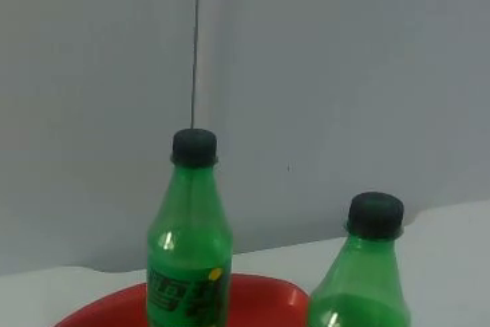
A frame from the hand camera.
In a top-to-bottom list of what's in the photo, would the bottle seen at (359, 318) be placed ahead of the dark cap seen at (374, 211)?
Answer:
No
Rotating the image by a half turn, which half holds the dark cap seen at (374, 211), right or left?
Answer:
Left
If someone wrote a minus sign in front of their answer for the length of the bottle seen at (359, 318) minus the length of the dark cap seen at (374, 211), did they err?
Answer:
Yes
